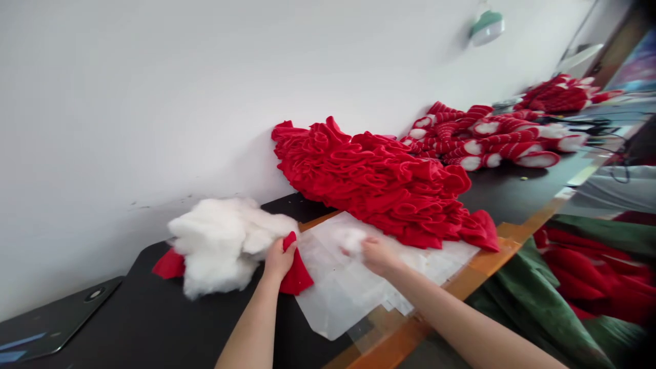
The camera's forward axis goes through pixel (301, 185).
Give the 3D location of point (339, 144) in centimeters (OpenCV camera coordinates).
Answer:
(8.7, -12.5, 37.2)

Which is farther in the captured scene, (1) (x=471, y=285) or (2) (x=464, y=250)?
(2) (x=464, y=250)

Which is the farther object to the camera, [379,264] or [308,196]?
[308,196]

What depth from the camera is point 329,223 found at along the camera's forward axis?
1.619 feet

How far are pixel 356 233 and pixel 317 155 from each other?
0.248 metres

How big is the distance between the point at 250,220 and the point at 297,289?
215 millimetres

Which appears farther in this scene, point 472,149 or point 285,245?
point 472,149

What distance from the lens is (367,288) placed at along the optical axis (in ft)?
1.000

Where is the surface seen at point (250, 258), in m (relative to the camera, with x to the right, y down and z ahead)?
(-0.129, 0.246, 0.407)

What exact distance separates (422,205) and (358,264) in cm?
22.0

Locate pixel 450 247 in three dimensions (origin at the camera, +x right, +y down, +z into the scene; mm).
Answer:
(323, 179, 352)

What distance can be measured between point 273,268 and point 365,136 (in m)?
0.454

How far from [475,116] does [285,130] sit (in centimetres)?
88.5

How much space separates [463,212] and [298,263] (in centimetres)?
39.1

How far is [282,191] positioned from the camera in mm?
682

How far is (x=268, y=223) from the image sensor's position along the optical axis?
418 mm

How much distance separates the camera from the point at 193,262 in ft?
1.075

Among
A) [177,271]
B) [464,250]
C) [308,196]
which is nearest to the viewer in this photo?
[464,250]

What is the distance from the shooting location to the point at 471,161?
616 mm

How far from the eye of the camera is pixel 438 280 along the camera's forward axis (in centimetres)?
29.5

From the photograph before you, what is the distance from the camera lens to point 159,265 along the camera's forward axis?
41.6cm

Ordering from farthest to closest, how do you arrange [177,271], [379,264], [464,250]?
1. [177,271]
2. [464,250]
3. [379,264]

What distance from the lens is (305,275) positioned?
1.116ft
